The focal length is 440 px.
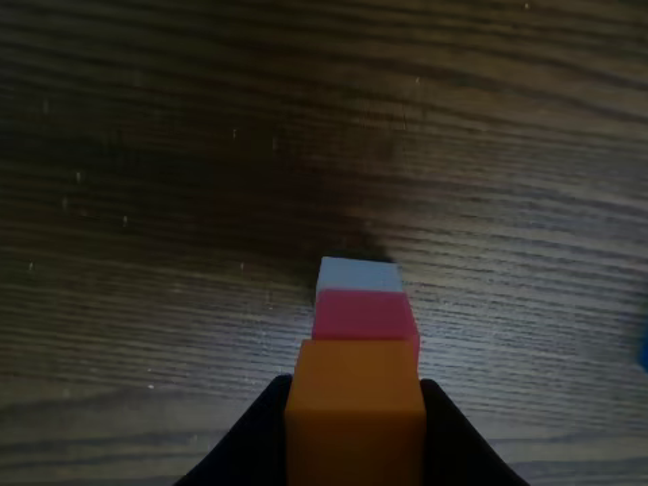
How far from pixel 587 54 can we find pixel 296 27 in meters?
0.090

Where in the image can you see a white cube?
[359, 274]

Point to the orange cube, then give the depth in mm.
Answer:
(355,393), 83 mm

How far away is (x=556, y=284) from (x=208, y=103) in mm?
134

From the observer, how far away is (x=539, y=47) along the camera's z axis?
13.1 cm

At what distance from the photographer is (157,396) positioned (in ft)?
0.560

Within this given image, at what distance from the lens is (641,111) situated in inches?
5.27

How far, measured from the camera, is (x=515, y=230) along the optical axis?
146 millimetres

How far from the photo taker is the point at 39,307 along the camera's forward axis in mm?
163

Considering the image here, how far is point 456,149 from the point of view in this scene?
0.140 metres

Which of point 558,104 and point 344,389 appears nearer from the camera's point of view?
point 344,389

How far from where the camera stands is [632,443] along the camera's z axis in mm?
167

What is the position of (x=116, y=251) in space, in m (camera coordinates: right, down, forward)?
(-0.072, 0.003, 0.156)

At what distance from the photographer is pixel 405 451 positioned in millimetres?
79

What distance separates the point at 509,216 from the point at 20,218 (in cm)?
16.6

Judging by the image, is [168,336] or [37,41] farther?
[168,336]

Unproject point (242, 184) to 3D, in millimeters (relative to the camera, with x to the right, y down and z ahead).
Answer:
(-27, -19, 147)

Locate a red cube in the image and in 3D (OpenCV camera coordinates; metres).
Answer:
(366, 313), at (0.011, 0.019, 0.115)

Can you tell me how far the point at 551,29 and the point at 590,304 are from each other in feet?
0.311

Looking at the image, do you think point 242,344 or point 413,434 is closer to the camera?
point 413,434
